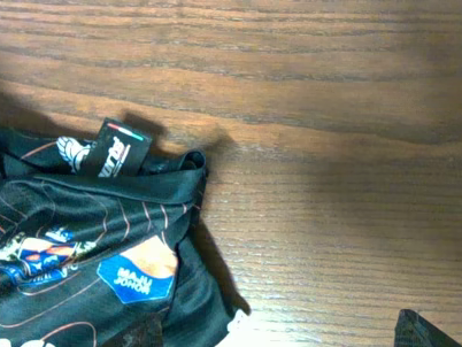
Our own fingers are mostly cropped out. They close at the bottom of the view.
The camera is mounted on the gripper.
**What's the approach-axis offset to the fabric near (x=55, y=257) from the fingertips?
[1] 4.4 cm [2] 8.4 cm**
2

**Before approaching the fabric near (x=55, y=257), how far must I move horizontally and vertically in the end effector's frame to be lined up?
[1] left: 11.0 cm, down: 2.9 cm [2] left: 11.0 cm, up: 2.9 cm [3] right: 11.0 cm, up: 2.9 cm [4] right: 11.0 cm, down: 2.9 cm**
1

